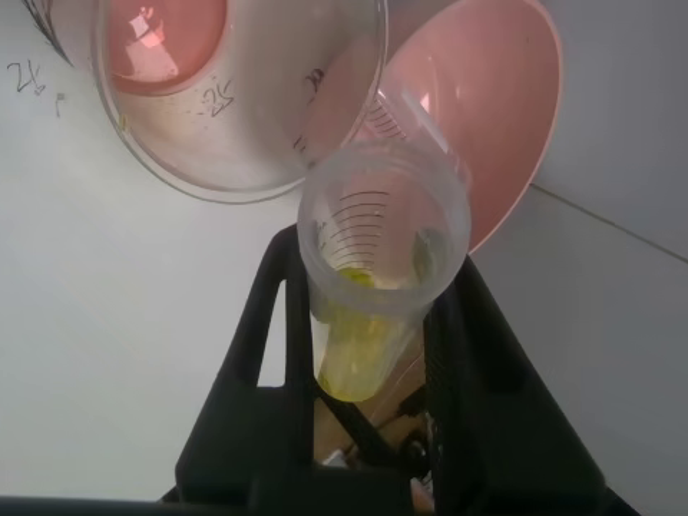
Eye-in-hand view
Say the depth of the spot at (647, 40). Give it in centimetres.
about 26.8 cm
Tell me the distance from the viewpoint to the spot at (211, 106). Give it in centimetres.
about 22.3 cm
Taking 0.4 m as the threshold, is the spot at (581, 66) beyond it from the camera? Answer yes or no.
no
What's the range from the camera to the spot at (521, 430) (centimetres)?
about 7.3 cm
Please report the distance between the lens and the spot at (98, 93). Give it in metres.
about 0.191 m
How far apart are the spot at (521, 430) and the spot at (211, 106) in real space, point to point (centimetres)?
about 20.2 cm
